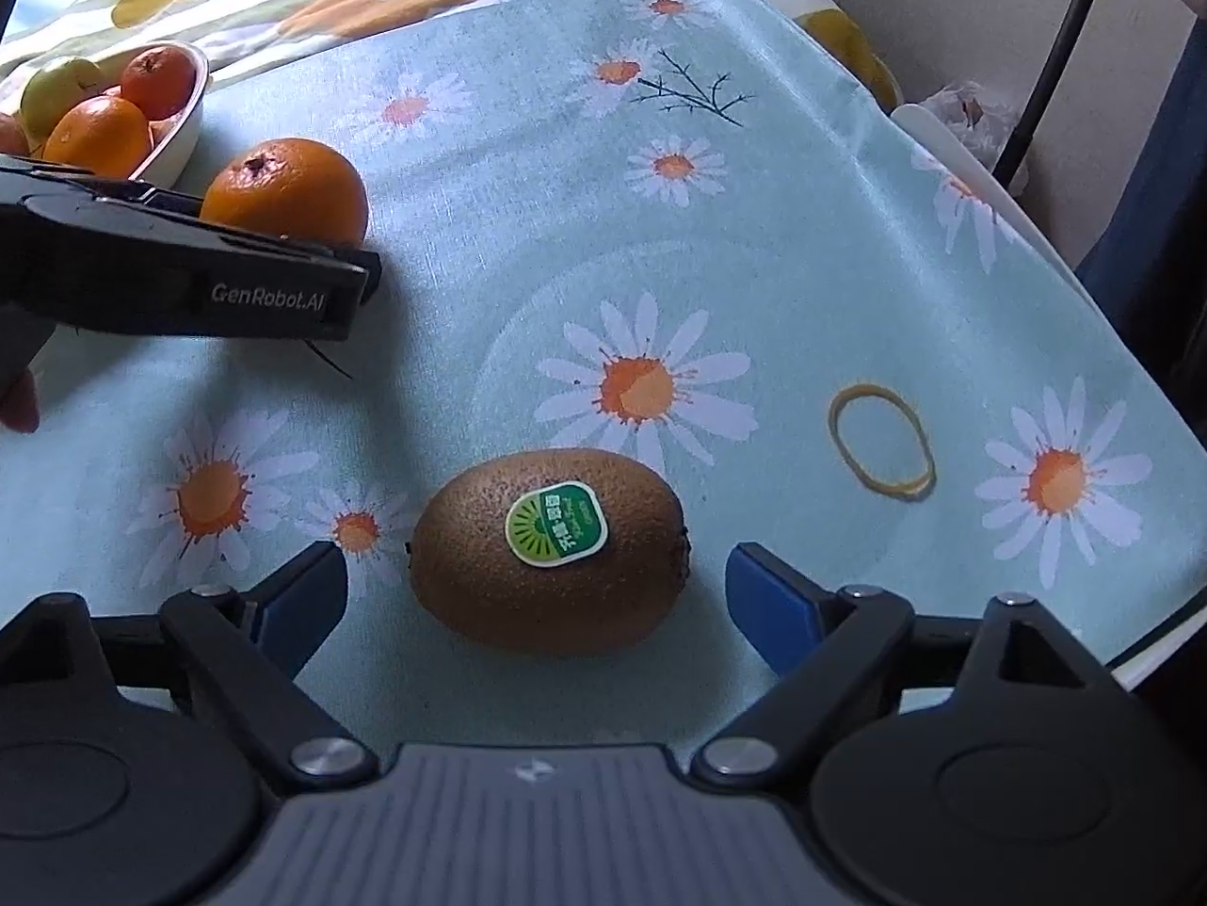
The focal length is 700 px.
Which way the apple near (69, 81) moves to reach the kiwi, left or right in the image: right.
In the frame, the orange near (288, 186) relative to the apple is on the right.
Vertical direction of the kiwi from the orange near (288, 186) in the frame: down
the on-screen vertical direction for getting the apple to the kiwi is down
